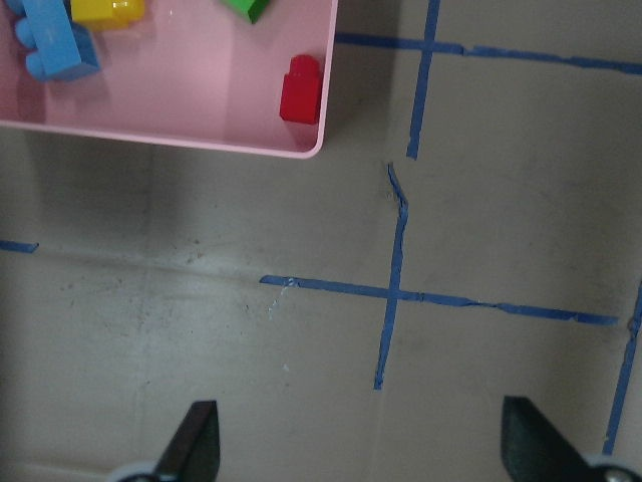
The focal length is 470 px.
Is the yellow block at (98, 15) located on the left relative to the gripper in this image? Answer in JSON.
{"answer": true}

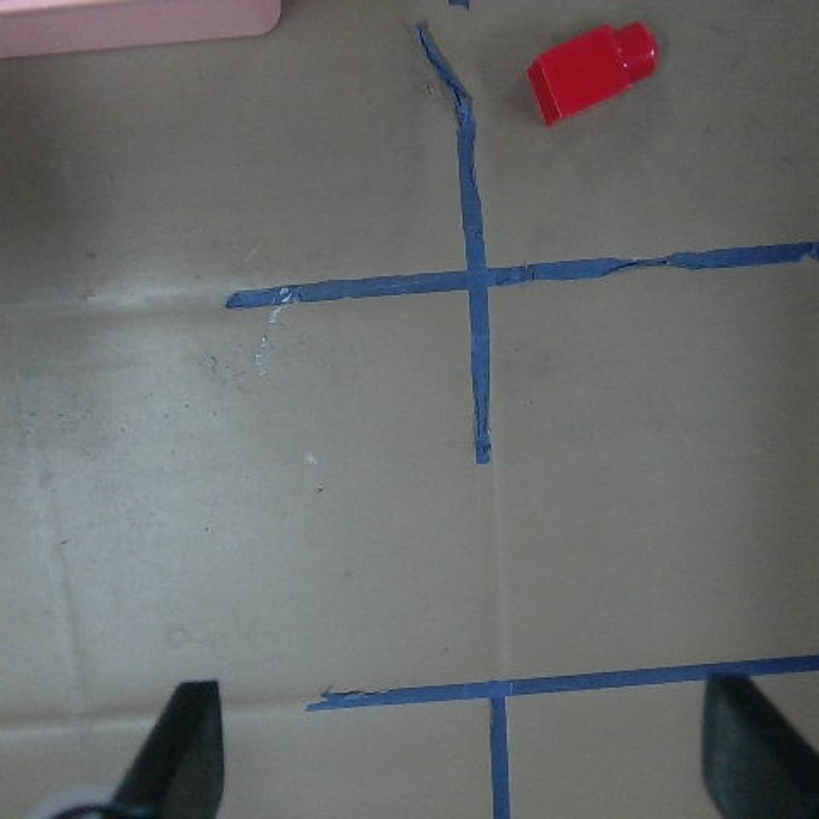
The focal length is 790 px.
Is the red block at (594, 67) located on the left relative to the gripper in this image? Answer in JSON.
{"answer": false}

